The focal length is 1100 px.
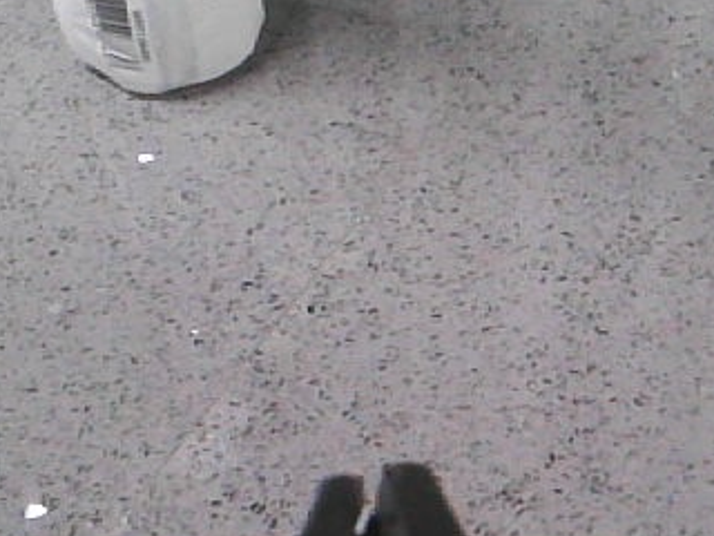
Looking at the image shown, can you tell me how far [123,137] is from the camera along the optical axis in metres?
0.376

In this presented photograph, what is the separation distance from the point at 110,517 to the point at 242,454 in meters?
0.036

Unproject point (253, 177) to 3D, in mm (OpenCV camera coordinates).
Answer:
(-34, -30, 360)

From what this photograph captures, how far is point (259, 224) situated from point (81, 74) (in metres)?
0.106

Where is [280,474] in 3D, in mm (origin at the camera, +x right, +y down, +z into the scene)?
(-20, 53, 283)

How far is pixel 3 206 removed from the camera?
0.356 meters

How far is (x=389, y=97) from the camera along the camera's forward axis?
1.265 feet

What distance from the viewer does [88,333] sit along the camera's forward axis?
318 millimetres

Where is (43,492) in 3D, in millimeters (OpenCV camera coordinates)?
(-80, 57, 283)

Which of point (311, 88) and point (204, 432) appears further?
point (311, 88)

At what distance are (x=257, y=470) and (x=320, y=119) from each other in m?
0.140

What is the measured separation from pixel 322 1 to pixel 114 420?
7.94 inches

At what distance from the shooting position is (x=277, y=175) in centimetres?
36.0

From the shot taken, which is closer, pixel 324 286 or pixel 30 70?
pixel 324 286

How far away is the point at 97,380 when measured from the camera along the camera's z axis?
306 millimetres

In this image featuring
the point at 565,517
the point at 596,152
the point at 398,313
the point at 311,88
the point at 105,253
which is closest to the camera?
the point at 565,517

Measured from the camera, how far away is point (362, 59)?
40.1 centimetres

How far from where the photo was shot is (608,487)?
10.85 inches

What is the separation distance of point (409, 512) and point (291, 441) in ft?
0.626

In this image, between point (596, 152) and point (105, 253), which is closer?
point (105, 253)

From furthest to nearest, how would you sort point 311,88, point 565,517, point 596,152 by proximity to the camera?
point 311,88
point 596,152
point 565,517

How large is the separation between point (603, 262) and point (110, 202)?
15.7cm

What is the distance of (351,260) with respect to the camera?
0.333 meters
